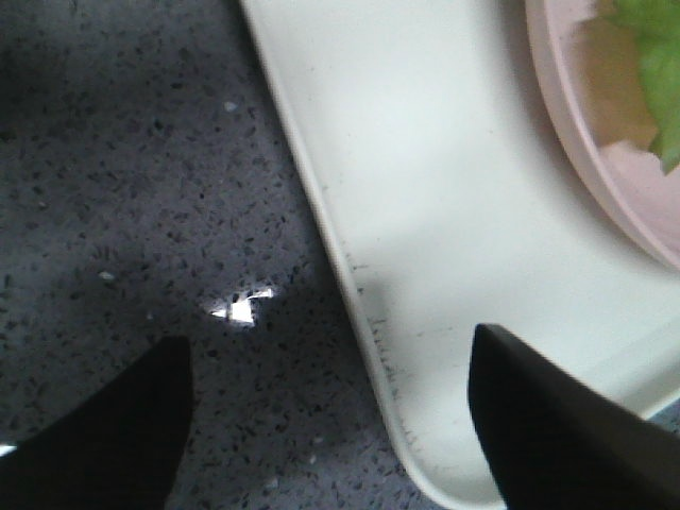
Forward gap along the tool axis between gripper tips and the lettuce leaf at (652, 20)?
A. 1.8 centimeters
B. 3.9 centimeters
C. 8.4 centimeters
C. 8.4 centimeters
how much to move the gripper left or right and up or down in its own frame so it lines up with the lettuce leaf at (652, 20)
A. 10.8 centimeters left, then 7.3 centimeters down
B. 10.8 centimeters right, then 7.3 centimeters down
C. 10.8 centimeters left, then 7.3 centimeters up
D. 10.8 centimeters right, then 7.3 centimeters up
D. 10.8 centimeters right, then 7.3 centimeters up
